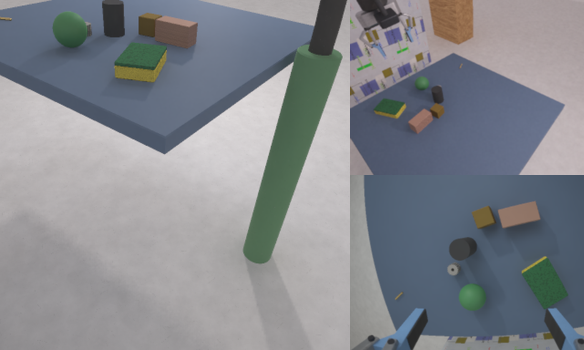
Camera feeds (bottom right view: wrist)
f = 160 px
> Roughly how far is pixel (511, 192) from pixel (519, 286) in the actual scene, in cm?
My estimate is 23.1 cm.
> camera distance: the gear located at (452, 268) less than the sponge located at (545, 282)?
nope
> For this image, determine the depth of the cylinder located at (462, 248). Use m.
Depth: 0.341 m.
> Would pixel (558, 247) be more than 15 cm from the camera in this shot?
yep
